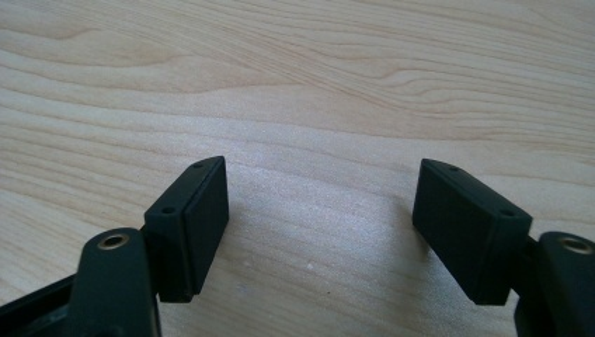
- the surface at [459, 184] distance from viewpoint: 7.5 centimetres
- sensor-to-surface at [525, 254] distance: 6.3 centimetres
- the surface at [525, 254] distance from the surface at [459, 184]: 2.0 centimetres
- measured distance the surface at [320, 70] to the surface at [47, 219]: 12.0 centimetres
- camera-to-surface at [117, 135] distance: 12.1 centimetres
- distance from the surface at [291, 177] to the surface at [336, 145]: 2.3 centimetres
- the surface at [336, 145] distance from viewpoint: 12.0 centimetres
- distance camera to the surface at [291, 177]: 11.3 centimetres
